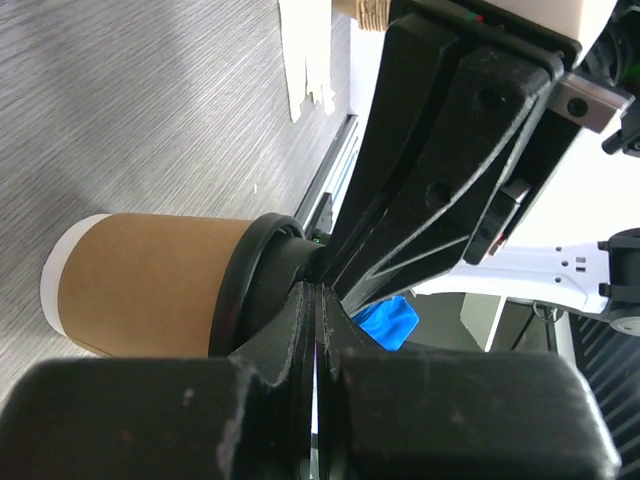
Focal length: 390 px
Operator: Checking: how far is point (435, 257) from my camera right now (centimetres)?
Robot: Depth: 18.1 cm.
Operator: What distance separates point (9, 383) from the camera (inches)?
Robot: Roughly 6.1 in from the viewpoint.
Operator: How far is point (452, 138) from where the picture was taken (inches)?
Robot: 4.8 in or so.
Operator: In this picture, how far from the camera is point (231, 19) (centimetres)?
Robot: About 26.1 cm.
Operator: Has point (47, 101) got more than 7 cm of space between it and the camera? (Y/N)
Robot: Y
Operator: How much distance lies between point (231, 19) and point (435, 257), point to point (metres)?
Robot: That's roughly 0.209 m.
